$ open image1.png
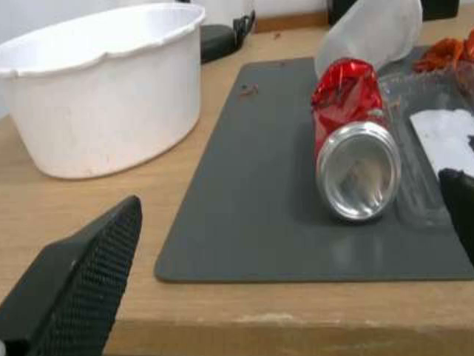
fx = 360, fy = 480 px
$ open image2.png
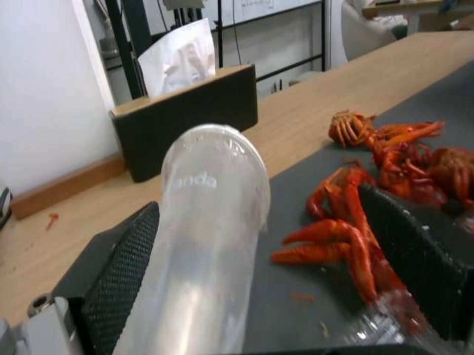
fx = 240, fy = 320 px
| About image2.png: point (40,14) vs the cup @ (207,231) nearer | The cup @ (207,231) |
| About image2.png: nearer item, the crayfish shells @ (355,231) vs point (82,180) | The crayfish shells @ (355,231) |
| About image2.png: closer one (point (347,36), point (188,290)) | Point (188,290) |
